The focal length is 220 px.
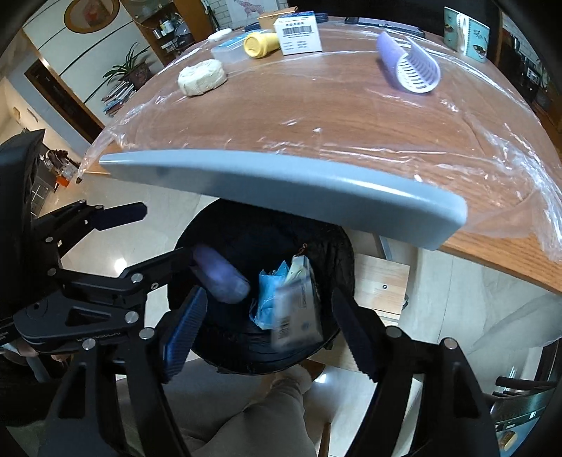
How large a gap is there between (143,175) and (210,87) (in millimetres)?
117

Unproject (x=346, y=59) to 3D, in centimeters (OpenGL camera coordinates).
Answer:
(7.6, 17.6, -15.2)

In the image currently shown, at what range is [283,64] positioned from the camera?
171mm

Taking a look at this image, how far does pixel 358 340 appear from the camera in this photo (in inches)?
3.16

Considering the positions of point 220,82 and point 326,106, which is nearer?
point 326,106

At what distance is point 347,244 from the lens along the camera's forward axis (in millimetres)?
222

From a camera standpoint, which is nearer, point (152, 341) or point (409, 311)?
point (152, 341)

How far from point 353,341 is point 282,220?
26.3 cm

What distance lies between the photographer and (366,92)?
0.406 ft

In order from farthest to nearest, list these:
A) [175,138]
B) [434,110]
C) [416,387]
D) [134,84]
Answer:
[134,84], [416,387], [175,138], [434,110]

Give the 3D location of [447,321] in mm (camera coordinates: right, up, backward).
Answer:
(745, -356, -627)

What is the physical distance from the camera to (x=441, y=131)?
0.095 metres

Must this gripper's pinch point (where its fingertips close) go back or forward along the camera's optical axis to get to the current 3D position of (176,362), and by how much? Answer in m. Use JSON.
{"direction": "back", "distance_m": 0.057}

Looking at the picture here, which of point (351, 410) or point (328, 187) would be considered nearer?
point (328, 187)

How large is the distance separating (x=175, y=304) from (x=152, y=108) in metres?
0.266

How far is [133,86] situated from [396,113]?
1.817 m

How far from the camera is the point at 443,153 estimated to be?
3.53 inches

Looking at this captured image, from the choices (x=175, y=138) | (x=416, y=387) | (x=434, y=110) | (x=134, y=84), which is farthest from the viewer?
(x=134, y=84)

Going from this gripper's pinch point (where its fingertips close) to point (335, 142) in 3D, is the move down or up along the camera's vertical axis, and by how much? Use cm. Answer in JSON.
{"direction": "up", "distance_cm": 9.0}

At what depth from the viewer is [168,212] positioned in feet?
4.091

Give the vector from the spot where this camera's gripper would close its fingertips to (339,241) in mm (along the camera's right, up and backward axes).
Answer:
(78, 31, -111)

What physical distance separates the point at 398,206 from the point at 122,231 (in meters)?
1.712

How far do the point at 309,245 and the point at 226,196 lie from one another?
23.8 centimetres

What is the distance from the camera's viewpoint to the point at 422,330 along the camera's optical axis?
0.658 meters

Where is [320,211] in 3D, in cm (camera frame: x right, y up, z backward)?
(2.5, 1.2, -10.5)

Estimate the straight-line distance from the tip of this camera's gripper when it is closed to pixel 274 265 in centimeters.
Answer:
29.9

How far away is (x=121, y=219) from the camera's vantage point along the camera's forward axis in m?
0.164
